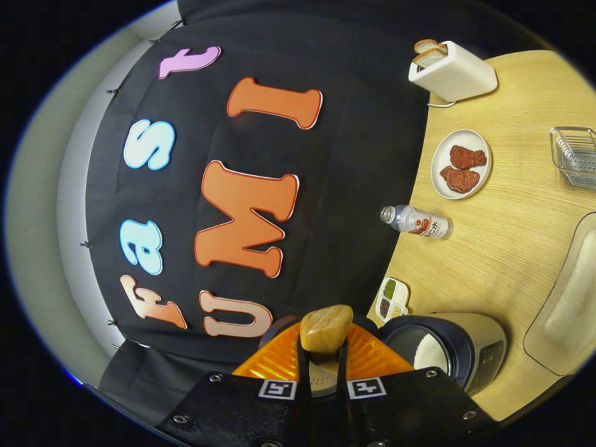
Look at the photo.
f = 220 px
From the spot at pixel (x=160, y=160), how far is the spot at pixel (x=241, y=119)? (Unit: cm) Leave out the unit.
31.6

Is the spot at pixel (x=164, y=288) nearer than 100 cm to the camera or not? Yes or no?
yes

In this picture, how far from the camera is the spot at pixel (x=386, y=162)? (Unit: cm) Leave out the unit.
64.0

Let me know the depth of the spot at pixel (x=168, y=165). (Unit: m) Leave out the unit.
0.589

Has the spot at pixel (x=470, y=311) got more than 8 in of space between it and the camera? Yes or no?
yes

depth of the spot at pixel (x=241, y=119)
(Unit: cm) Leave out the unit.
57.3

